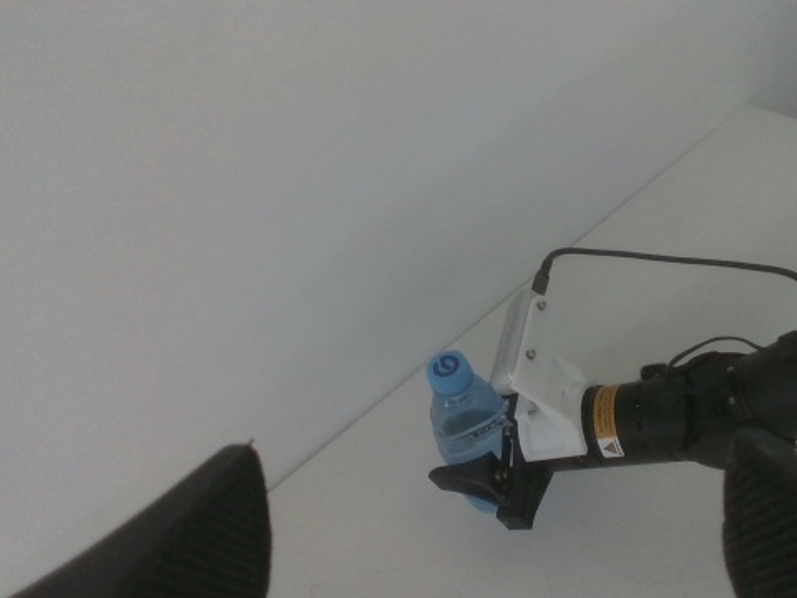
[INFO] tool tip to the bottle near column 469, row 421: 42.4 centimeters
